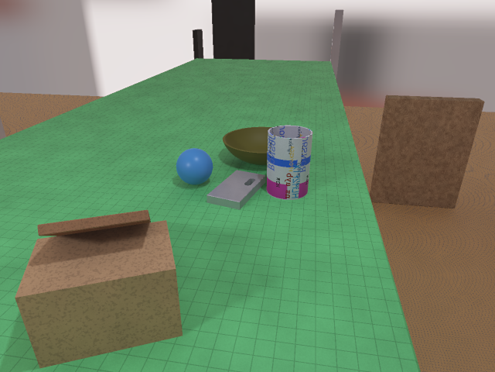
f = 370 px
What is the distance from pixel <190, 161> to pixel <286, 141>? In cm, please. 11.4
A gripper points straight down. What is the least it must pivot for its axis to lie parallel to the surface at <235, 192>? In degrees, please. 90
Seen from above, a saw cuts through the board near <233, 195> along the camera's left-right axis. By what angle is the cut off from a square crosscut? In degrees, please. 24
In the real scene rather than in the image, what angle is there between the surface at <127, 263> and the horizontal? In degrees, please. 0
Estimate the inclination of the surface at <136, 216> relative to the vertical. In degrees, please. 32
